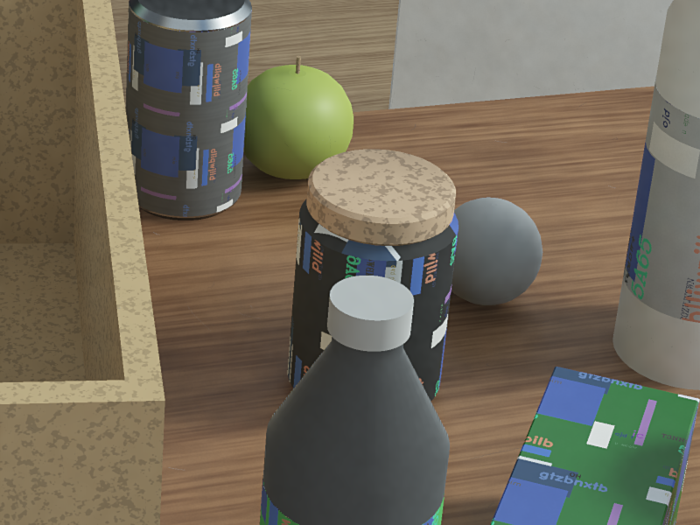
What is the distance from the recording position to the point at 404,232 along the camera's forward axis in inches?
39.98

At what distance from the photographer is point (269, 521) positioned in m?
0.819

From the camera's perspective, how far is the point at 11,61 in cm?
112.8

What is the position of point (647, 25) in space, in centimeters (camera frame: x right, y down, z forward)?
(31.2, -24.9, 232.2)

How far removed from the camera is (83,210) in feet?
3.532

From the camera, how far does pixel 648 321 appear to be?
3.646 feet

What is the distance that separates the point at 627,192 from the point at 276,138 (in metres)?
0.213

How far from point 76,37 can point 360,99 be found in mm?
2306

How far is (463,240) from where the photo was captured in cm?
114.1

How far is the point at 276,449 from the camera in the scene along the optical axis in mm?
805

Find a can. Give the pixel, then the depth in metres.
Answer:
[187,103], 1.182 metres

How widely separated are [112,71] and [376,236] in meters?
0.142

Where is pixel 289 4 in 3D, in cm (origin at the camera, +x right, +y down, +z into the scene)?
(-10.2, -43.1, 370.0)

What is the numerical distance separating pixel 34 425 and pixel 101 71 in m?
0.261

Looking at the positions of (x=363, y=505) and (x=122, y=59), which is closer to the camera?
(x=363, y=505)

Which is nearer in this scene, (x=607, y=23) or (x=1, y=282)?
(x=1, y=282)

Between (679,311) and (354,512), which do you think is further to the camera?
(679,311)

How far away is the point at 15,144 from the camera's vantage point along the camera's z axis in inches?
45.39

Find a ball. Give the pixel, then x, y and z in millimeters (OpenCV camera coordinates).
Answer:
(494, 251), at (74, -6, 1137)
